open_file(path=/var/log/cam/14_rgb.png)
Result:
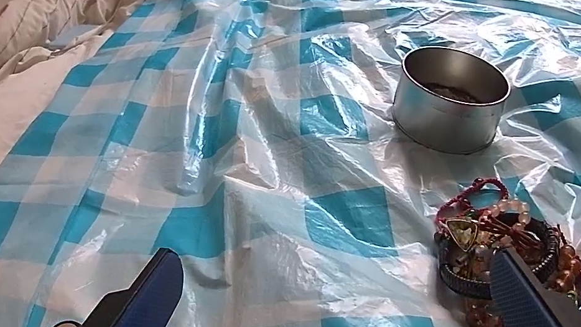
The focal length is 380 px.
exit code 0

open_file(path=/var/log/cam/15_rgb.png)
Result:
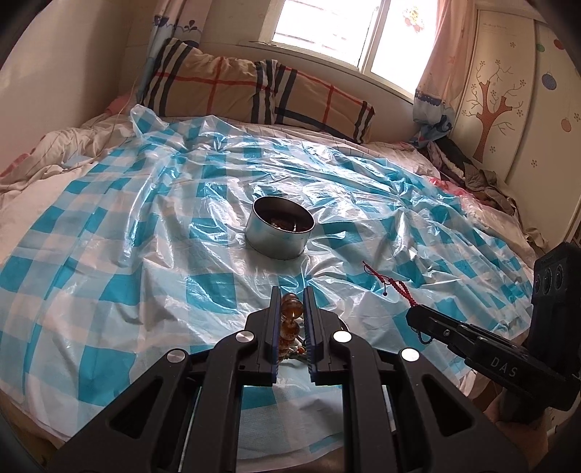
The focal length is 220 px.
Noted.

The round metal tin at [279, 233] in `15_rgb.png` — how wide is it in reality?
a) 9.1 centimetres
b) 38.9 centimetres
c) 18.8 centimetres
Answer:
a)
